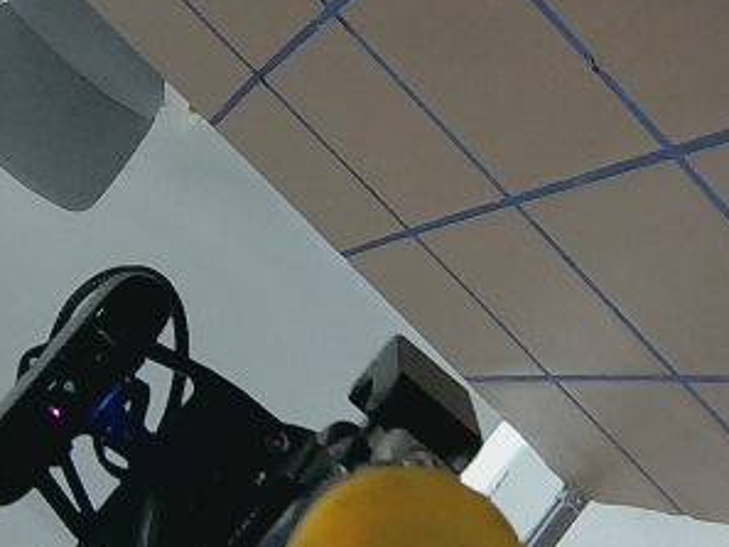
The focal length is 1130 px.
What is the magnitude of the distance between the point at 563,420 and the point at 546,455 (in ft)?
0.548

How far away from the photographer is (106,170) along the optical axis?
226.6 centimetres

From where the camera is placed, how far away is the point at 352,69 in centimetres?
107.3

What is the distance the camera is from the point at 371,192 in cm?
127.2

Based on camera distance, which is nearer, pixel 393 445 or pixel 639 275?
pixel 393 445

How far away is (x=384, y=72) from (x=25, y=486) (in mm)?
719

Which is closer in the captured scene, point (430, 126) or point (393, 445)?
point (393, 445)

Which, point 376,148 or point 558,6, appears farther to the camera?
point 376,148

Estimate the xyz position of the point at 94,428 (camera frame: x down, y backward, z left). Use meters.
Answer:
(0.051, -0.372, 0.089)

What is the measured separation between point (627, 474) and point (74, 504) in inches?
43.98

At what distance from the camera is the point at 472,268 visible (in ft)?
4.097

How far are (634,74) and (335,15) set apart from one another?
0.323 meters

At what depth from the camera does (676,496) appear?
136.7 cm

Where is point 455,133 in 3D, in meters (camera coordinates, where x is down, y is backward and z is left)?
(-0.127, -1.033, -0.082)

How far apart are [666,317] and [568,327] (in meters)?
0.176

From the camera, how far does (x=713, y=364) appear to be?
3.420 feet

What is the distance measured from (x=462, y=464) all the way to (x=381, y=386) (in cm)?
2.9

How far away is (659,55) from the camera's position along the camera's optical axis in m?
0.756

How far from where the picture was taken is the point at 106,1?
1.367 m

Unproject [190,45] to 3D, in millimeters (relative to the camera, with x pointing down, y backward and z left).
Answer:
(-261, -1295, 200)

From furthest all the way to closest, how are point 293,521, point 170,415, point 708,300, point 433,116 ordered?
1. point 433,116
2. point 708,300
3. point 170,415
4. point 293,521

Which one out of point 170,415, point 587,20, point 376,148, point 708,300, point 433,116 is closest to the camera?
point 170,415

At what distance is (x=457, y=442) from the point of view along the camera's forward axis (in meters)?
0.285
